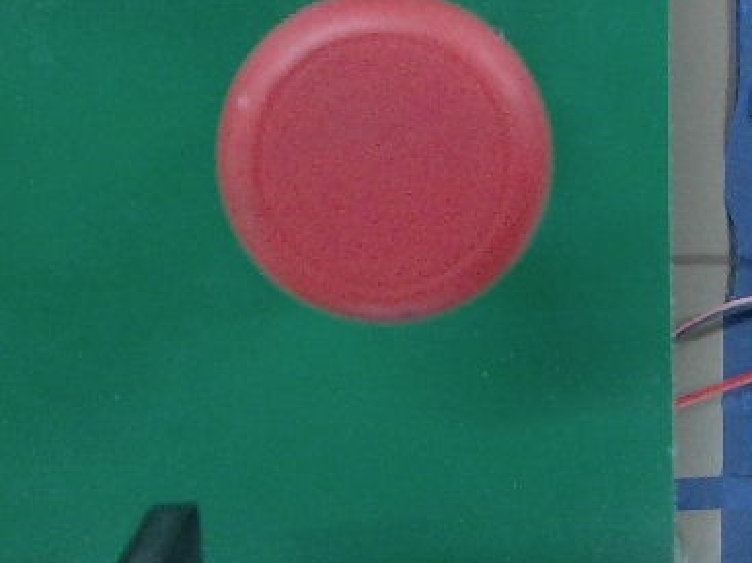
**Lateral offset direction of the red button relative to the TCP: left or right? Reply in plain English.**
Left, judging by the image.

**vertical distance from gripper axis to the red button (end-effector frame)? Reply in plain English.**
You need 6.3 cm up.

